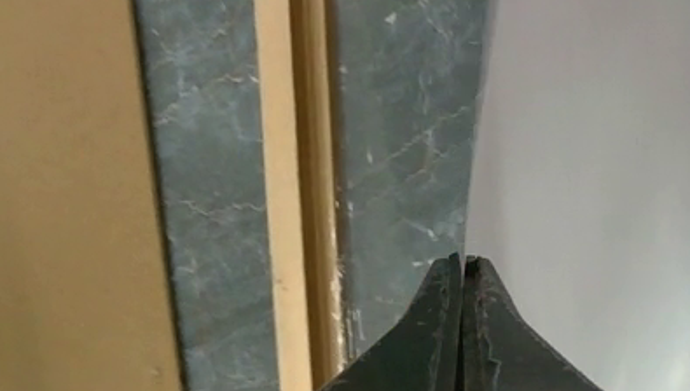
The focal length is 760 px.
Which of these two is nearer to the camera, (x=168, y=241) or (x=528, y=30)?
(x=528, y=30)

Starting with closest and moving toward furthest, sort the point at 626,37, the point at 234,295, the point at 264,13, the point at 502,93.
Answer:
1. the point at 626,37
2. the point at 502,93
3. the point at 264,13
4. the point at 234,295

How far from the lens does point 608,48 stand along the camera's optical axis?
0.215m

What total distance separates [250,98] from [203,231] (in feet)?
0.195

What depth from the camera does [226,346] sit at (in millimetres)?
317

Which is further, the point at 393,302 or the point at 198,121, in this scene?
the point at 198,121

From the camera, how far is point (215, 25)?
0.302m

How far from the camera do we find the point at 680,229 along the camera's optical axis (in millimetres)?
208

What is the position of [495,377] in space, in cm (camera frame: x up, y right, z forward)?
(-2.1, 1.7, 8.5)

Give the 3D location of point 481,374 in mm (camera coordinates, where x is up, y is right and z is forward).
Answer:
(-21, 16, 86)

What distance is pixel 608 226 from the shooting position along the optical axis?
0.722 feet

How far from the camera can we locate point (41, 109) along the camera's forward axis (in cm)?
36.5

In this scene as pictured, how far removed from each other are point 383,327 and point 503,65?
0.102 metres

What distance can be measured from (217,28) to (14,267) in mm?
170

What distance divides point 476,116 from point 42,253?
0.230 metres

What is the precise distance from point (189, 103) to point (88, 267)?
95mm

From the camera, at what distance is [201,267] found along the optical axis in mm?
320

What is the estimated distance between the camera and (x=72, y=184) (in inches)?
14.11

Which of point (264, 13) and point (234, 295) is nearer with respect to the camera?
point (264, 13)

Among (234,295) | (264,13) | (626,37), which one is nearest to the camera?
(626,37)

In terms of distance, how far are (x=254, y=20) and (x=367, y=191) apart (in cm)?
7.9

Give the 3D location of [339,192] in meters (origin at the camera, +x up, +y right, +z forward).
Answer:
(0.001, -0.001, 0.277)

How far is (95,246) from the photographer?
0.354m
